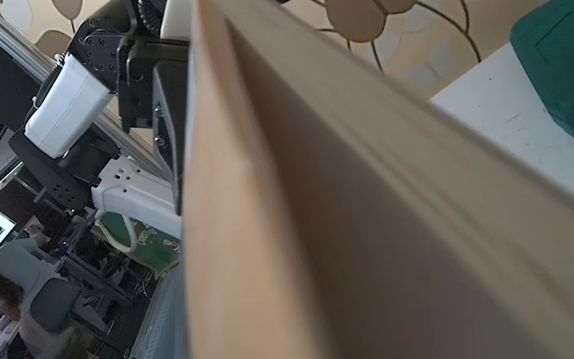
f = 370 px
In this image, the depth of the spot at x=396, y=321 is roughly 76 millimeters.
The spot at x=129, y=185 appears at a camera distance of 469 millimeters.
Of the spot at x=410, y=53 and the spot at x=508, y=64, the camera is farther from the spot at x=410, y=53.
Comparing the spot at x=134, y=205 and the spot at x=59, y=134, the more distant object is the spot at x=134, y=205.
